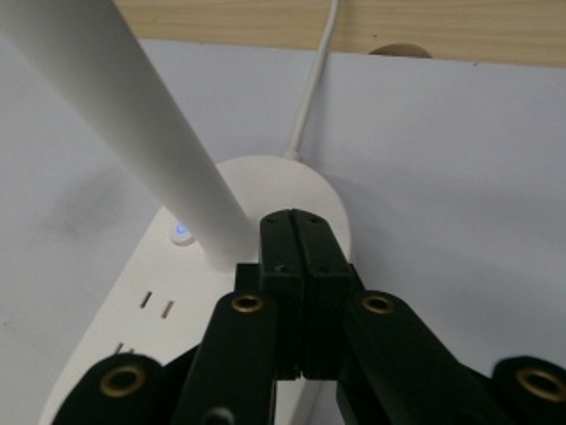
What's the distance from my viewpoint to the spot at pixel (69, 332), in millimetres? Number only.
199
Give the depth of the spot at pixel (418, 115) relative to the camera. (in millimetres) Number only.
215
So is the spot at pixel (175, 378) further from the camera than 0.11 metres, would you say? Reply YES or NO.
NO
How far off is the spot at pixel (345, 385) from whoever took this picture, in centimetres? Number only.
7.2
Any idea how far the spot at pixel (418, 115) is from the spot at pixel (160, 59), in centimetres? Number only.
20.9
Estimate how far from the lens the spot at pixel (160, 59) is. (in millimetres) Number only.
306
